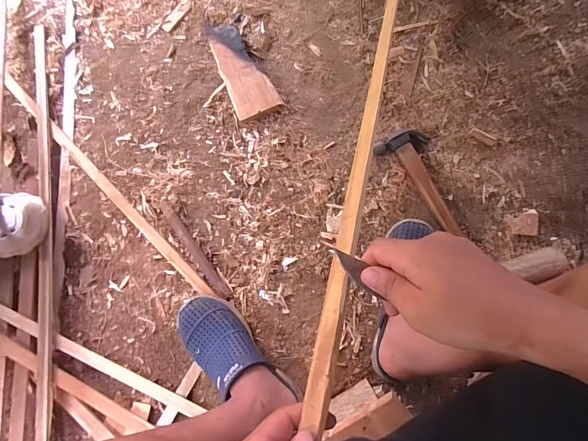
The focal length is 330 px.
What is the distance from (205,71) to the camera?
2.137 ft

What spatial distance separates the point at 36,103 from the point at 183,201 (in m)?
0.358

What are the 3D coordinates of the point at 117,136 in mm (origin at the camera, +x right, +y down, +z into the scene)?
(-341, -162, 646)

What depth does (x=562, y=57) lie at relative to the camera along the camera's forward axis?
610mm

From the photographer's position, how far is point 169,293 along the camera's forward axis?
1.992 feet

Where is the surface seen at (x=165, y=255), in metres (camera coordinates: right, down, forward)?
(-0.234, 0.065, 0.608)

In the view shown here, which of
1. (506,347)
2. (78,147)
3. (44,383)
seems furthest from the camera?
(78,147)

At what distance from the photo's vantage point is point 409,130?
0.594 meters

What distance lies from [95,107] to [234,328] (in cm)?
50.7

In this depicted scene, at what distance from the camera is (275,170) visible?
0.615 metres

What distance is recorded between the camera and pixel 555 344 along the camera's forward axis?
0.185 meters

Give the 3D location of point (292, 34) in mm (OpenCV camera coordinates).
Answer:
(-3, -362, 648)

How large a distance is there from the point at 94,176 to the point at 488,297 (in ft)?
2.196

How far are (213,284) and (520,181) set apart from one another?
22.49 inches

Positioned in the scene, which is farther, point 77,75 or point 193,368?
point 77,75

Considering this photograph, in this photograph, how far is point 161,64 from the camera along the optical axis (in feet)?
2.150

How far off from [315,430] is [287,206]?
41.3cm

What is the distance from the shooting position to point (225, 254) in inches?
23.88

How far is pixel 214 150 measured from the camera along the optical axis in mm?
629

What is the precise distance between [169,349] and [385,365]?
37.0 centimetres

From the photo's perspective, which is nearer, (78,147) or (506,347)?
(506,347)

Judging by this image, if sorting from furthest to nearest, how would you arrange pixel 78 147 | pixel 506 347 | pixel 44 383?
pixel 78 147, pixel 44 383, pixel 506 347

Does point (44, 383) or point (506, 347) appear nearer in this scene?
point (506, 347)
